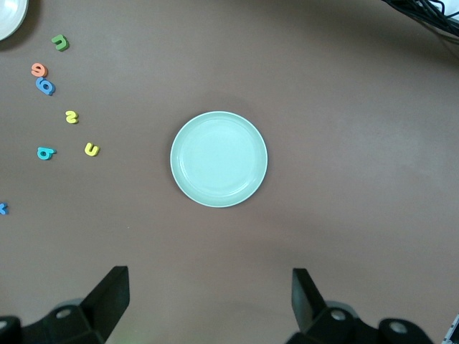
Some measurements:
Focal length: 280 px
| the blue plate at (219, 154) width estimate | 19.9 cm |
